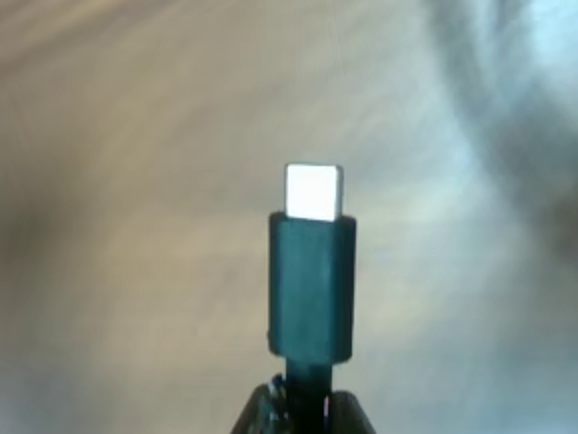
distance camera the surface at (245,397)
10.9 inches.
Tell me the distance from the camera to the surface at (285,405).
3.4 inches.
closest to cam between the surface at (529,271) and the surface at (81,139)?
The surface at (529,271).
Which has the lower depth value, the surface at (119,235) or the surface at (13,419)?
The surface at (119,235).
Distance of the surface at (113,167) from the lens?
11.2 inches.
